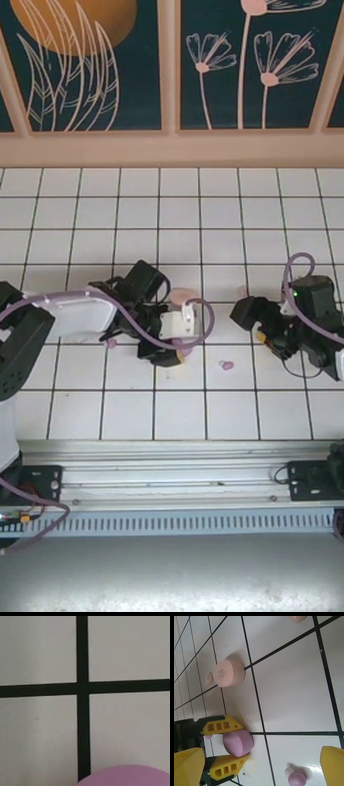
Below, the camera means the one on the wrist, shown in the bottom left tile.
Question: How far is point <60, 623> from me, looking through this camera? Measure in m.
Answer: 0.112

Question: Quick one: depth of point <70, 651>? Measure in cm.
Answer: 10.9

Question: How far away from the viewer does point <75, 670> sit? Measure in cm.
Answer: 10.7

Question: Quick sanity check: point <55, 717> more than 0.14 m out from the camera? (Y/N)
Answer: N

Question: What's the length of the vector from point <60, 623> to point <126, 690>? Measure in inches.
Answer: 1.2

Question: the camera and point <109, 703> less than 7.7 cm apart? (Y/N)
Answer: N

